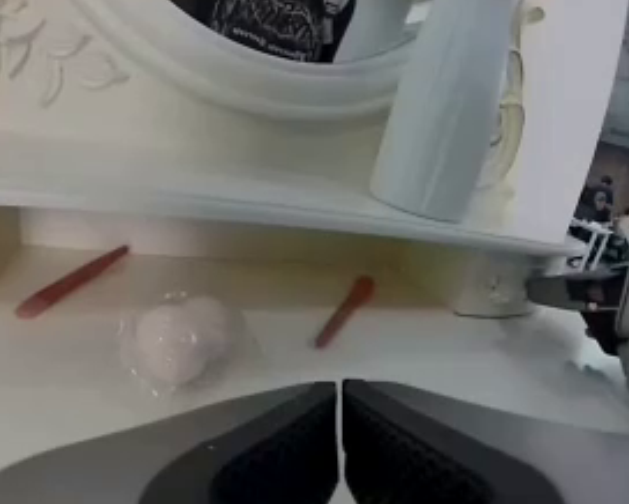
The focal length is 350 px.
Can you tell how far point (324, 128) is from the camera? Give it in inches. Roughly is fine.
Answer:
approx. 12 in
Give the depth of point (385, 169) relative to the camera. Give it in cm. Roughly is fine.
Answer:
approx. 27 cm
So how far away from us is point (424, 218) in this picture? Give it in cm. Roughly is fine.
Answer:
approx. 26 cm
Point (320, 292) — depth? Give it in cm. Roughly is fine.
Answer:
approx. 30 cm
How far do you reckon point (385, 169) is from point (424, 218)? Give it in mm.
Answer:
approx. 51 mm
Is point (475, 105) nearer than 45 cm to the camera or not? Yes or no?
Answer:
yes
